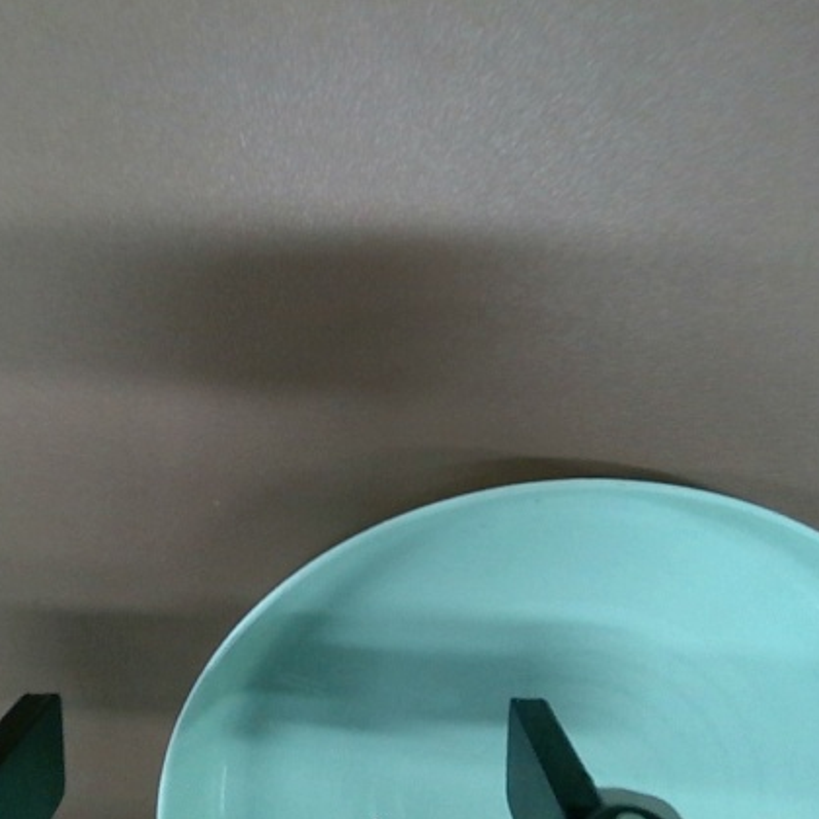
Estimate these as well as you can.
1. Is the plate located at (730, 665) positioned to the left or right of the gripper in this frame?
right
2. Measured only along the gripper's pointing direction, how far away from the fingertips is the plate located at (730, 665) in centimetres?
0.5
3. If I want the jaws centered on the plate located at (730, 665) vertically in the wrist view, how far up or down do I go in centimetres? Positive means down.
-0.9
